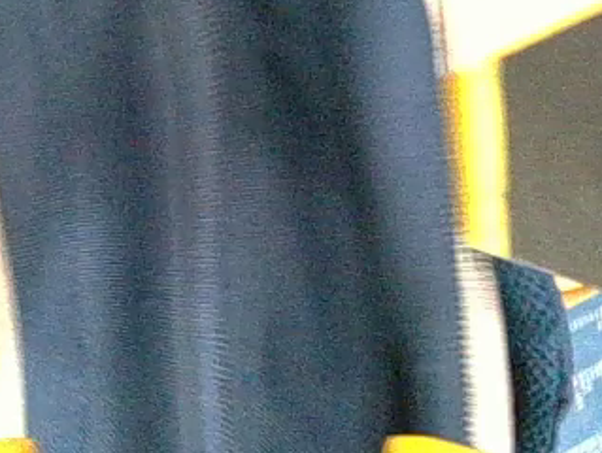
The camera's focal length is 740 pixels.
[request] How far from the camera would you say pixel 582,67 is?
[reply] 130 millimeters
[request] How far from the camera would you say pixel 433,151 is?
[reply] 144 millimeters
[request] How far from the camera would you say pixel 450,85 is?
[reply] 141 millimeters
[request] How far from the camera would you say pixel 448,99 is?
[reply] 141 millimeters
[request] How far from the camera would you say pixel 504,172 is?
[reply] 136 millimeters
